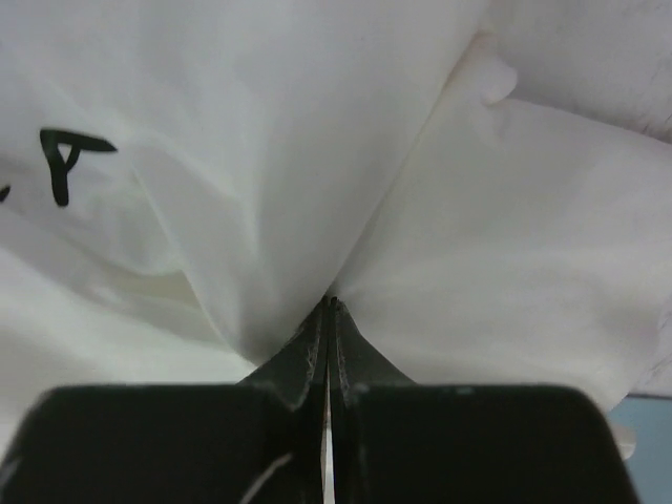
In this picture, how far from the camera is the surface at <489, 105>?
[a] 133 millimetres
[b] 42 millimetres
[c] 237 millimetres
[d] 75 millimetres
a
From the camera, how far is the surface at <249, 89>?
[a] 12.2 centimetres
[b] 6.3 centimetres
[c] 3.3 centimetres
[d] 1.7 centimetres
a
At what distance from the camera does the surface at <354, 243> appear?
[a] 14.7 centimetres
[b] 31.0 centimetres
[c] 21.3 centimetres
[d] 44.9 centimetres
a
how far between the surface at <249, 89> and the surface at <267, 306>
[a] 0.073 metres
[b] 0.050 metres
a
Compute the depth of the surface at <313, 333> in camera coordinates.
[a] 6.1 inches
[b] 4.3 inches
b
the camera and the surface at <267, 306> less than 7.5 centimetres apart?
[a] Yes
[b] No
b
